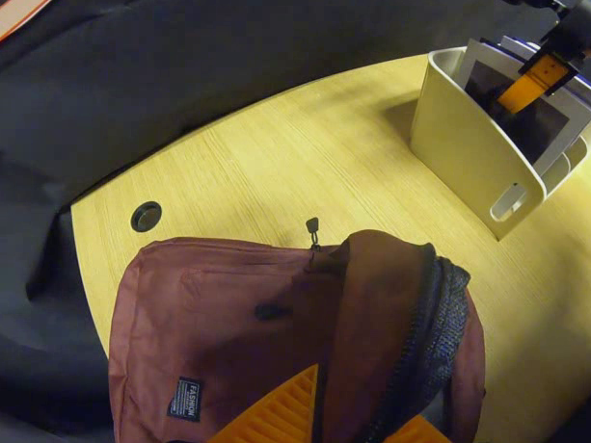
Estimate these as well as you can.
Operator: Okay, how far behind the point at (273, 411) does the point at (304, 323) sit? No need to be exact.
Robot: Approx. 20 cm.
Operator: Along the viewing direction, how far away is the point at (126, 424)? No need to be exact.
Robot: Approx. 22 cm.
Operator: Is the schoolbag located at (218, 331) at less than 40 cm from the camera?
Robot: Yes.
